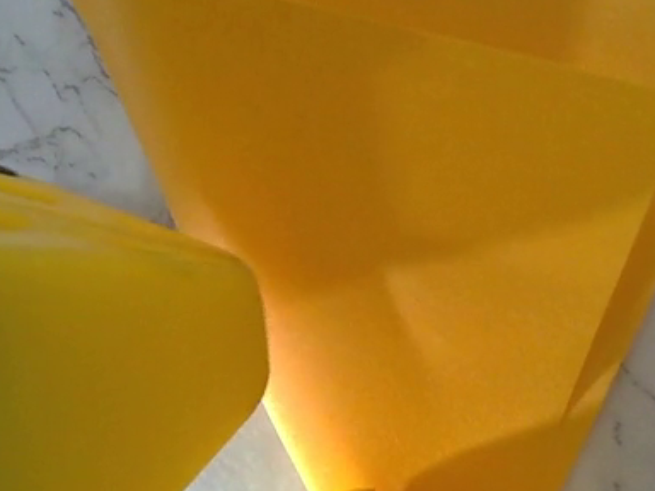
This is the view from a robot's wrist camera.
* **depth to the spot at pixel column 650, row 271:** 2.7 inches
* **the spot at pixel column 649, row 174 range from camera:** 2.7 inches
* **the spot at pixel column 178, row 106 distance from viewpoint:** 4.0 inches
